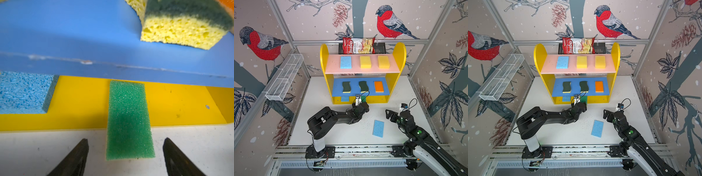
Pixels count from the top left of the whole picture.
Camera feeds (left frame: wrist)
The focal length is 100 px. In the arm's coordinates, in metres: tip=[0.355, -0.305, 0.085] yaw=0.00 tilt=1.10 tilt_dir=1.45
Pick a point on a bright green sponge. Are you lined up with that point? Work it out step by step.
Bright green sponge: at (128, 116)
Going straight down, the gripper lands at: (116, 148)
Error right in the image ≈ 0.017 m
Error up in the image ≈ 0.041 m
Image right, in the arm's axes = (cos(yaw), sin(yaw)) = (cos(0.00), sin(0.00)) = (1.000, 0.000)
Image up, in the arm's axes = (-sin(yaw), cos(yaw)) = (0.000, 1.000)
Move = error right × image right + error up × image up = 0.017 × (1.000, 0.000) + 0.041 × (0.000, 1.000) = (0.017, 0.041) m
New position = tip + move = (0.355, -0.305) + (0.017, 0.041) = (0.372, -0.264) m
Length of the move = √(0.017² + 0.041²) = 0.044 m
Lined up (within 0.02 m)? 0.044 ≥ 0.02, so no
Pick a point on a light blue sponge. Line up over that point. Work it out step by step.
Light blue sponge: at (15, 94)
Going straight down, the gripper lands at: (116, 148)
Error right in the image ≈ -0.147 m
Error up in the image ≈ 0.061 m
Image right, in the arm's axes = (cos(yaw), sin(yaw)) = (cos(0.00), sin(0.00)) = (1.000, 0.000)
Image up, in the arm's axes = (-sin(yaw), cos(yaw)) = (0.000, 1.000)
Move = error right × image right + error up × image up = -0.147 × (1.000, 0.000) + 0.061 × (0.000, 1.000) = (-0.147, 0.061) m
New position = tip + move = (0.355, -0.305) + (-0.147, 0.061) = (0.208, -0.244) m
Length of the move = √((-0.147)² + 0.061²) = 0.159 m
Lined up already (within 0.02 m)? 0.159 ≥ 0.02, so no
